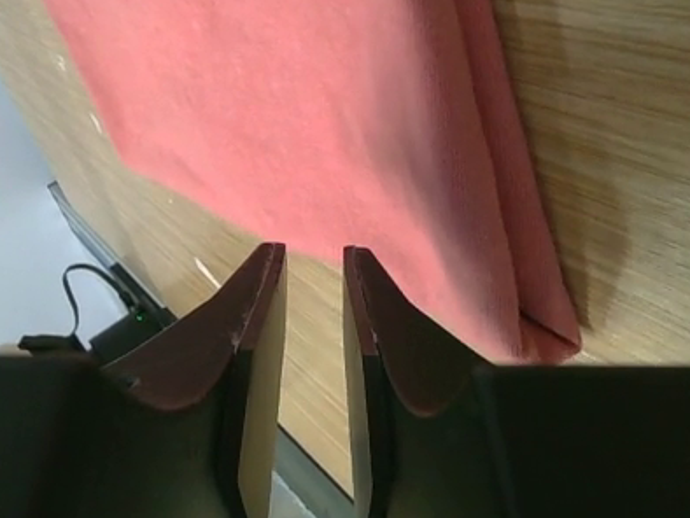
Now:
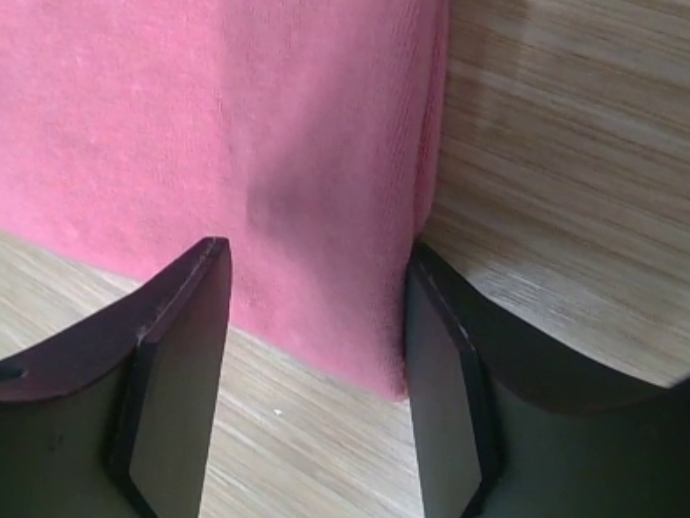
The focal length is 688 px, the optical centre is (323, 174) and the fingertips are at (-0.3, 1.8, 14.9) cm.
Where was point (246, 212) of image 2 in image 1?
[374, 187]
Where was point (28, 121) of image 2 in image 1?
[222, 128]
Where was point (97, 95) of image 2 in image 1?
[255, 97]
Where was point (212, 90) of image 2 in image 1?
[318, 75]
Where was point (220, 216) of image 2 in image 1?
[359, 192]
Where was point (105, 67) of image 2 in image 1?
[254, 71]
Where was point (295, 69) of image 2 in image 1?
[356, 42]
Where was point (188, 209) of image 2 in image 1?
[336, 189]
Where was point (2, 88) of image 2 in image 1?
[203, 104]
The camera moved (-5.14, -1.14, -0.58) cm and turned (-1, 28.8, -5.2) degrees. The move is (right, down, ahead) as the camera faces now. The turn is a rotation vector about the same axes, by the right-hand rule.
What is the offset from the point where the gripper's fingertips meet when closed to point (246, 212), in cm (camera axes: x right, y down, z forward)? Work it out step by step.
Same point in image 1: (374, 187)
Lens distortion: small
Without the rotation = (374, 187) rotated by (1, -28.8, 5.2) degrees = (8, 163)
Disparity in x = 8 − 246 = -238 px
Pixels from centre = 8 − 323 = -315 px
Depth = (focal length × move right − pixels from centre × move ahead) / disparity = (688 × (-5.14) − (-315) × (-0.58)) / (-238) = (-3536.32 − 182.7) / (-238) = -3719.02 / (-238) = 15.6 cm
Right of the camera = (x − centre x) × depth / focal length = (246 − 323) × 15.6 / 688 = -1.7 cm
Down from the camera = (y − centre y) × depth / focal length = (212 − 174) × 15.6 / 688 = 0.9 cm
Offset = (right, down, depth) − fingertips = (-1.7, 0.9, 15.6) − (-0.3, 1.8, 14.9) = (-1.4, -0.9, 0.7) cm
If I closed now, would that point be between the fingertips? maybe
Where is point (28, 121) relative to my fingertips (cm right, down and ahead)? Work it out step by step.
Same point in image 1: (222, 128)
Lens distortion: small
Without the rotation = (222, 128) rotated by (1, -28.8, 5.2) degrees = (-191, 73)
Disparity in x = -191 − 28 = -219 px
Pixels from centre = -191 − 323 = -514 px
Depth = (focal length × move right − pixels from centre × move ahead) / disparity = (688 × (-5.14) − (-514) × (-0.58)) / (-219) = (-3536.32 − 298.12) / (-219) = -3834.44 / (-219) = 17.5 cm
Right of the camera = (x − centre x) × depth / focal length = (28 − 323) × 17.5 / 688 = -7.5 cm
Down from the camera = (y − centre y) × depth / focal length = (121 − 174) × 17.5 / 688 = -1.3 cm
Offset = (right, down, depth) − fingertips = (-7.5, -1.3, 17.5) − (-0.3, 1.8, 14.9) = (-7.2, -3.1, 2.6) cm
If I closed now, would that point be between the fingertips? no
